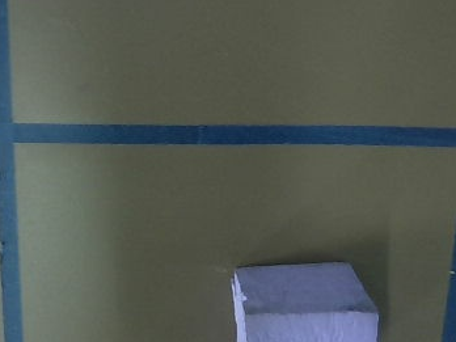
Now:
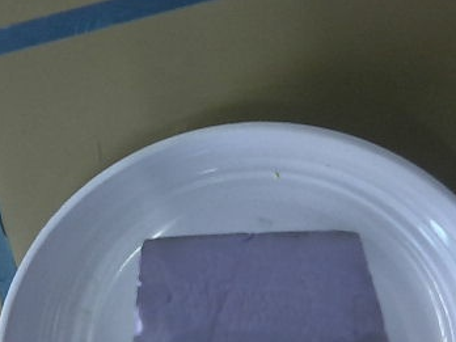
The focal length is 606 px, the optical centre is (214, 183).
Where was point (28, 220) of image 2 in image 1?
out of view
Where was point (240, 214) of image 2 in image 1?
out of view
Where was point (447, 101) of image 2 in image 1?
out of view
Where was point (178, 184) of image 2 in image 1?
out of view
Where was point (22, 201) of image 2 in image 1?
out of view
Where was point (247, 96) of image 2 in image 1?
out of view
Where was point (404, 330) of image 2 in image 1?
out of view
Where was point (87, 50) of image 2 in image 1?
out of view
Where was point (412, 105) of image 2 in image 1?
out of view
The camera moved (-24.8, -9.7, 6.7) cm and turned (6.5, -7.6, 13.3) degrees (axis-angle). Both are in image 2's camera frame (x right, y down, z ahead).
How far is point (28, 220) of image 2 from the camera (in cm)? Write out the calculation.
In image 1: out of view, so can't triangulate
Depth ~ 24.1 cm
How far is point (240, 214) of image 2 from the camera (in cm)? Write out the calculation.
In image 1: out of view, so can't triangulate
Depth ~ 23.1 cm
